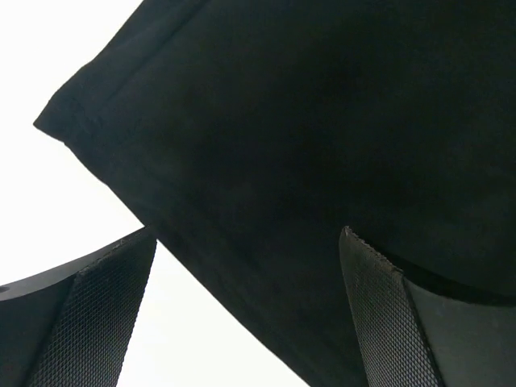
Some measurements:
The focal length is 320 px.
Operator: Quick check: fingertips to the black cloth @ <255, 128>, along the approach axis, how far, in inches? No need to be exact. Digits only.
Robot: 2
